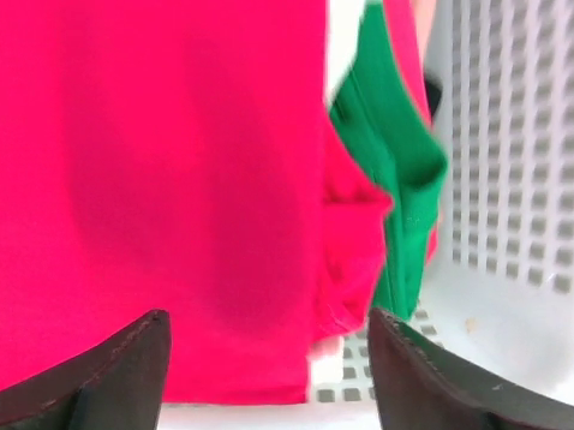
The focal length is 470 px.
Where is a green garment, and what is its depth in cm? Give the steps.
Position in the image: (390, 163)
Endpoints: (360, 13), (421, 280)
Size in pixels = sqrt((421 - 360)^2 + (280 - 13)^2) = 274 px
True size: about 10.7 cm
Depth = focal length * true size / size in pixels = 470 * 10.7 / 274 = 18.4 cm
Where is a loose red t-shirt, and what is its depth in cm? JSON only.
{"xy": [89, 151], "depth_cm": 16.4}
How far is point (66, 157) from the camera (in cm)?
16.6
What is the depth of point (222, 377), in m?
0.182
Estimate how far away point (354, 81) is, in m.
0.171
